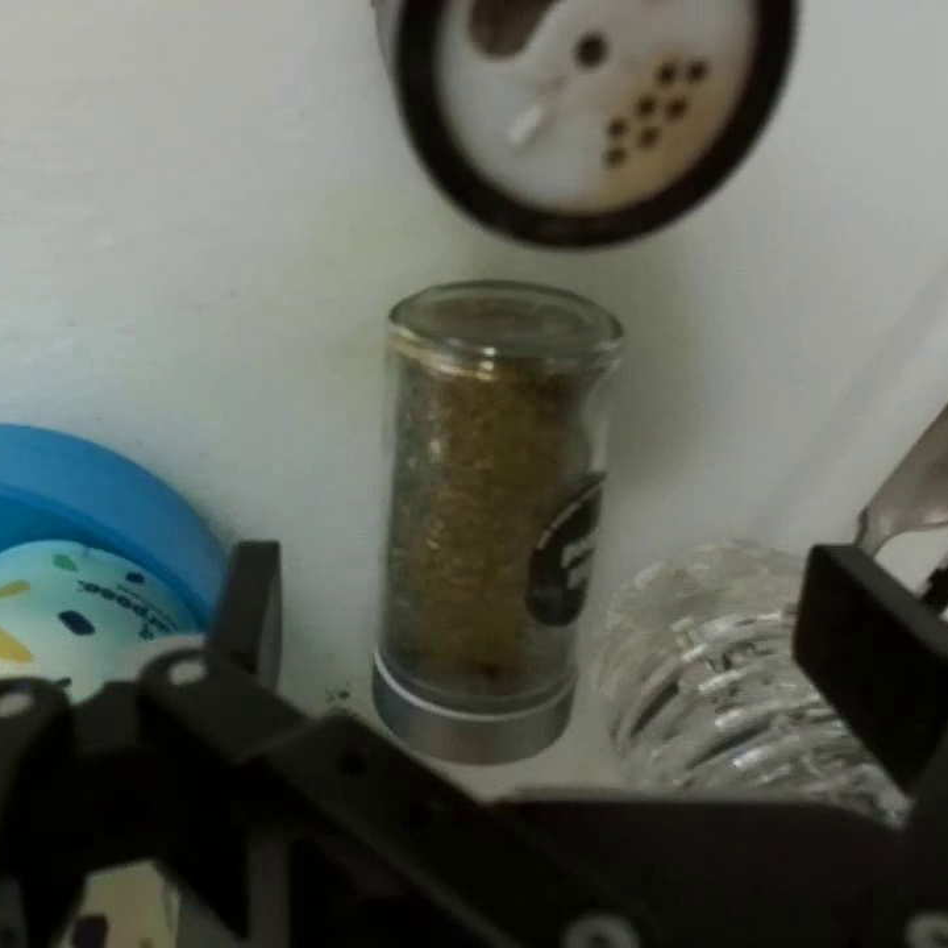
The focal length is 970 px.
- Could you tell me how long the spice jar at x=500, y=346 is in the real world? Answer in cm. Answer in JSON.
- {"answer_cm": 9.0}
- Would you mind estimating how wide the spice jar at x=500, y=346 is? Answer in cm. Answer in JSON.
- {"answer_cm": 3.6}
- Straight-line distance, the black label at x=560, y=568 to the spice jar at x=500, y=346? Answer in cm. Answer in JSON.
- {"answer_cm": 4.1}
